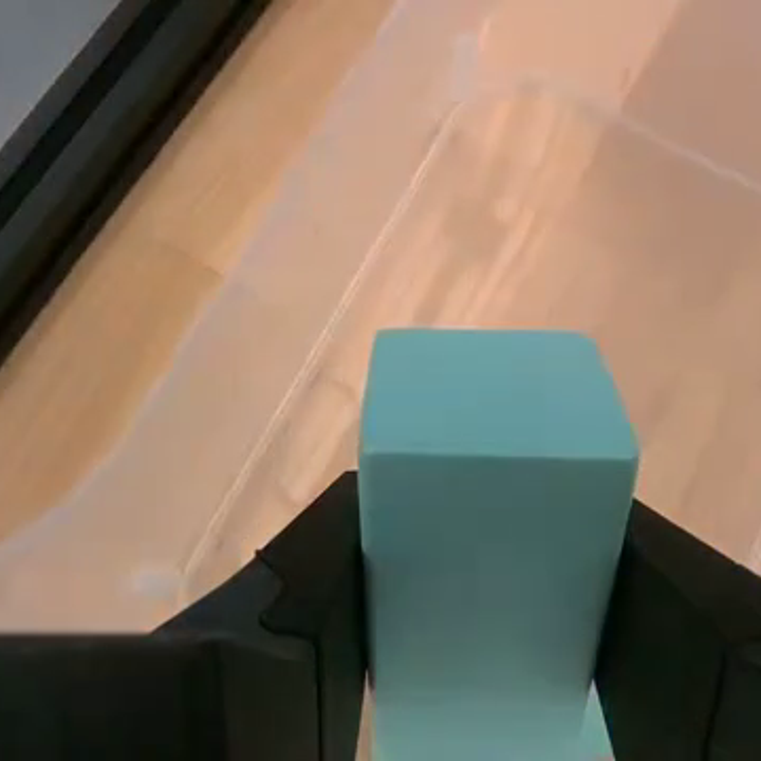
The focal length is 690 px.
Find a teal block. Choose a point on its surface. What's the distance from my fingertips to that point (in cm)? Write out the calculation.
Where the fingertips would meet: at (480, 506), depth ≈ 11.0 cm
Teal block: at (497, 440), depth ≈ 7.3 cm
Forward = object depth - fingertip depth = 7.3 - 11.0 = -3.7 cm
Right of the fingertips ≈ -0.1 cm
Down from the fingertips ≈ -1.3 cm
Total distance = sqrt(forward^2 + right^2 + down^2) = sqrt((-3.7)^2 + (-0.1)^2 + (-1.3)^2) = 3.9 cm
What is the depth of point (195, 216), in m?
0.176
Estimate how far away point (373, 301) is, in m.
0.175
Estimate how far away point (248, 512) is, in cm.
16.3
